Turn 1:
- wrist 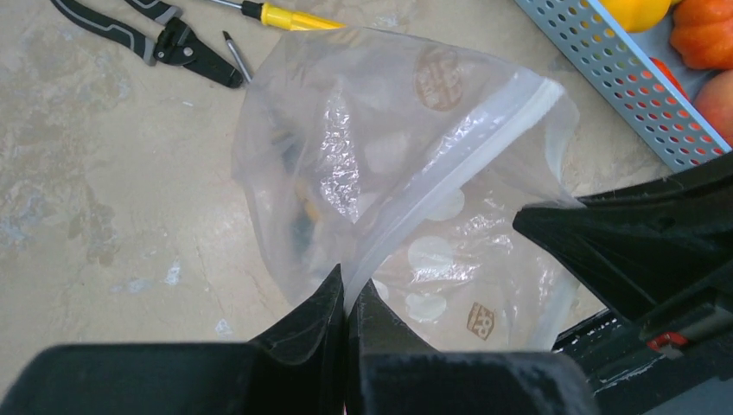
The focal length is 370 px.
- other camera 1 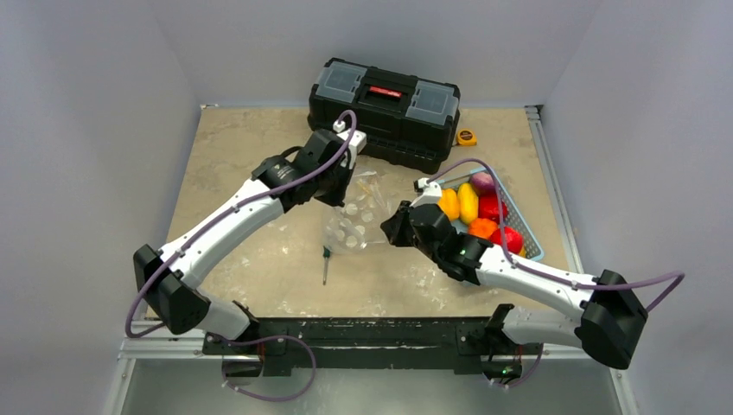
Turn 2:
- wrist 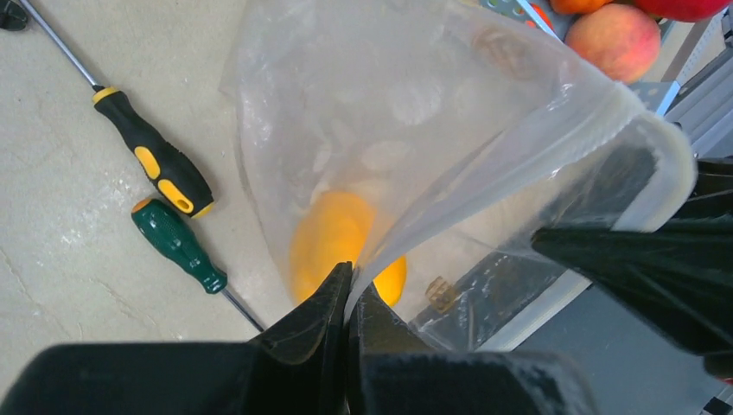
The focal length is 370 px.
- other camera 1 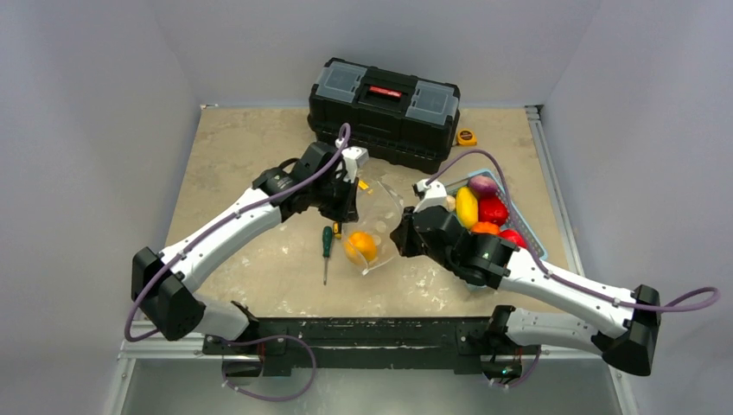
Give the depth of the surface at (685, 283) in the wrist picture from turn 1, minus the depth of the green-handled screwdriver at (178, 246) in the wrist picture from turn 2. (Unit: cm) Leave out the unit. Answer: -10.7
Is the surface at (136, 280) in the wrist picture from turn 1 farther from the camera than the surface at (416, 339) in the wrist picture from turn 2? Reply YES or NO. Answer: YES
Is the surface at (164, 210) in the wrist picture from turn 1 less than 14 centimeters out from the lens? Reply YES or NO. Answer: NO
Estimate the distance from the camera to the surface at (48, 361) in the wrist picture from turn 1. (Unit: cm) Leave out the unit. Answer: 3.3
